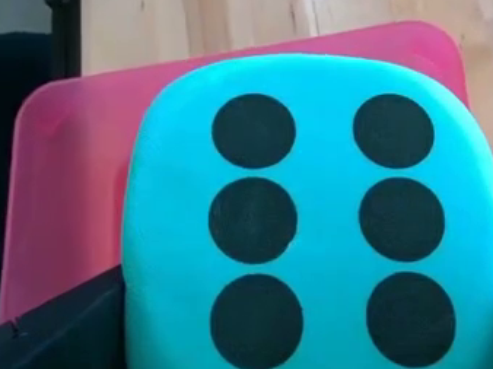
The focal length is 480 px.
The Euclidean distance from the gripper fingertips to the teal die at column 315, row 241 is 0.025 m.
